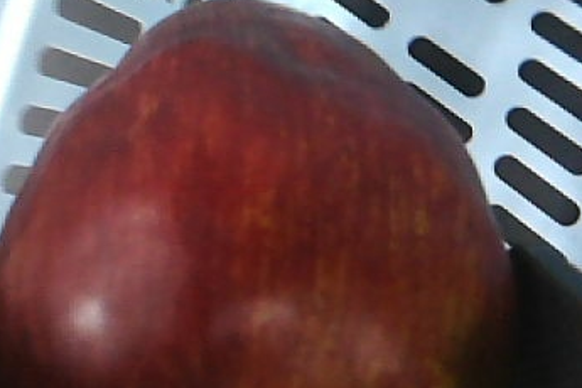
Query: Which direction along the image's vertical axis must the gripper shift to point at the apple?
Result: Up.
